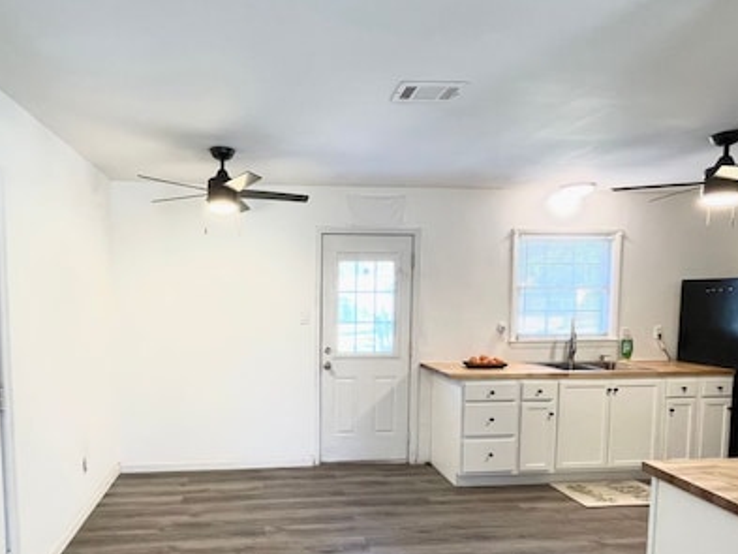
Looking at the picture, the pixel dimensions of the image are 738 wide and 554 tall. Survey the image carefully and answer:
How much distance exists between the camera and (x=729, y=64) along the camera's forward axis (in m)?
2.38

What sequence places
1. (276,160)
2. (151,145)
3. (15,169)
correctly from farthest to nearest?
1. (276,160)
2. (151,145)
3. (15,169)

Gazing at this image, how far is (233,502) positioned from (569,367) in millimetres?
3130

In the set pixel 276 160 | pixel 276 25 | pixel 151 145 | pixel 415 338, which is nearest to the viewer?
pixel 276 25

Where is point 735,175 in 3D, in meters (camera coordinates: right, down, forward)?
(2.07, -0.55, 3.27)

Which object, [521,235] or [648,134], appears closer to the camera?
[648,134]

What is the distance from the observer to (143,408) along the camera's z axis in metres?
4.00

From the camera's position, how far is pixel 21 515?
2.16 m

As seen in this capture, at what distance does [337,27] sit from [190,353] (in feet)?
10.2

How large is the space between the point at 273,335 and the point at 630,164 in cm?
304

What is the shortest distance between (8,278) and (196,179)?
2011mm

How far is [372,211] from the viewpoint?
14.9ft

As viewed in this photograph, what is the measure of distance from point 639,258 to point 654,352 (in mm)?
887

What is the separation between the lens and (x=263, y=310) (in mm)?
4275

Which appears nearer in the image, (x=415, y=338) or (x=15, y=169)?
(x=15, y=169)

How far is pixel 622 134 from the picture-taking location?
3308 millimetres

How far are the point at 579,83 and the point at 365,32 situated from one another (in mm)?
1127

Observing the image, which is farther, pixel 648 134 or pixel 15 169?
pixel 648 134

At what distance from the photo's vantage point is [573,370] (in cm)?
443

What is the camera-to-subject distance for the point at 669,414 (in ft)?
14.2

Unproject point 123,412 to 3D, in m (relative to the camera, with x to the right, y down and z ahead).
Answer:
(-2.14, 1.18, 3.95)

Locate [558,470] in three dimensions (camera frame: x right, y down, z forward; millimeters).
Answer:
(1521, 1606, 4179)

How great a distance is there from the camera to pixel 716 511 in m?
1.66
